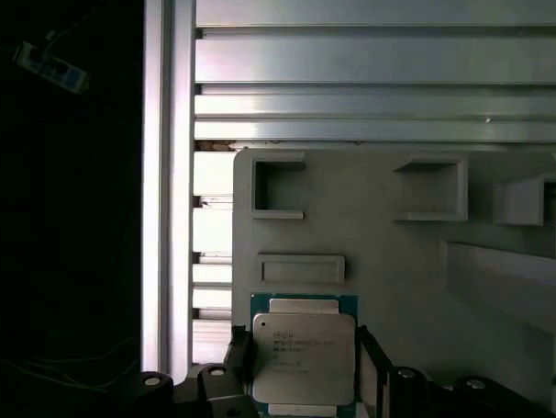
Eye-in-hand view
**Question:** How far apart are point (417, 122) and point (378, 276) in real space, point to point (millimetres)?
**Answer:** 109 mm

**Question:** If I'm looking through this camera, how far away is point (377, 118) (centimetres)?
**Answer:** 25.4 cm

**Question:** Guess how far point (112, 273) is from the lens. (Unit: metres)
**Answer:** 1.090 m

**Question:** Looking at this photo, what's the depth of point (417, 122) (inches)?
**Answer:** 9.9 in

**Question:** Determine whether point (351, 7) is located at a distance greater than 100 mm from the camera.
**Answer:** yep

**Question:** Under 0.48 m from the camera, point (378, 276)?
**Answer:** yep

